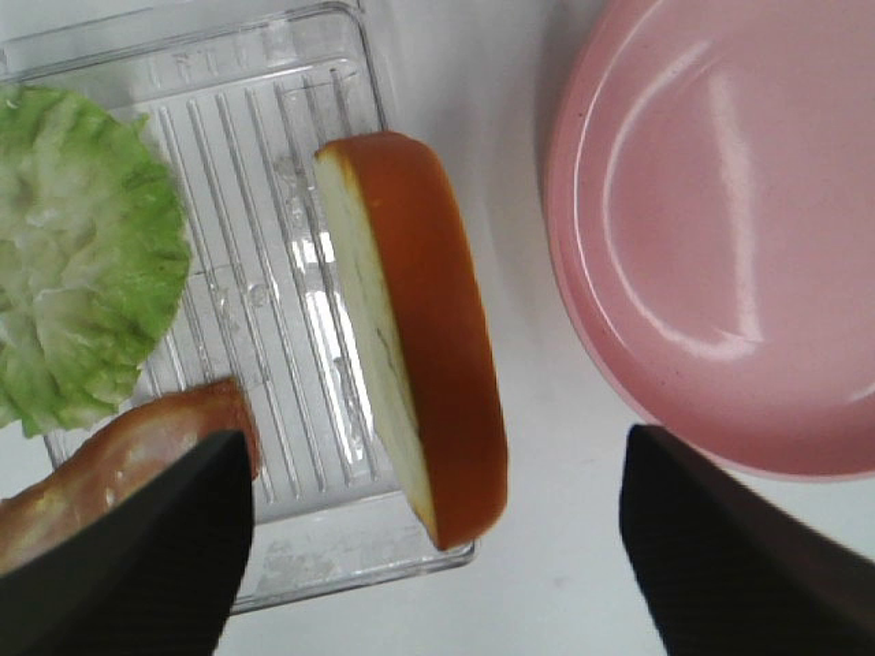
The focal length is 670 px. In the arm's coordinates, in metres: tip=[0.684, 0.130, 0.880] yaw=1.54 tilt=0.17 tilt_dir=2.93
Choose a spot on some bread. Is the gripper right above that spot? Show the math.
Bread: pixel (405, 267)
Where the gripper would land: (430, 440)
Offset right in the image ≈ -0.006 m
Offset up in the image ≈ 0.035 m
Image right, in the arm's axes = (cos(yaw), sin(yaw)) = (cos(1.54), sin(1.54)) = (0.031, 1.000)
Image up, in the arm's axes = (-sin(yaw), cos(yaw)) = (-1.000, 0.031)
Move = offset right × image right + offset up × image up = -0.006 × (0.031, 1.000) + 0.035 × (-1.000, 0.031) = (-0.035, -0.005) m
New position = tip + move = (0.684, 0.130) + (-0.035, -0.005) = (0.649, 0.125) m
Length of the move = √((-0.035)² + (-0.005)²) = 0.035 m
Lined up (within 0.02 m)? 0.035 ≥ 0.02, so no
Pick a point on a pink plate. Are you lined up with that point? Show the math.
Pink plate: pixel (708, 198)
Where the gripper would land: (430, 440)
Offset right in the image ≈ 0.112 m
Offset up in the image ≈ 0.043 m
Image right, in the arm's axes = (cos(yaw), sin(yaw)) = (cos(1.54), sin(1.54)) = (0.031, 1.000)
Image up, in the arm's axes = (-sin(yaw), cos(yaw)) = (-1.000, 0.031)
Move = offset right × image right + offset up × image up = 0.112 × (0.031, 1.000) + 0.043 × (-1.000, 0.031) = (-0.040, 0.113) m
New position = tip + move = (0.684, 0.130) + (-0.040, 0.113) = (0.644, 0.243) m
Length of the move = √((-0.040)² + 0.113²) = 0.120 m
Lined up (within 0.02 m)? 0.120 ≥ 0.02, so no
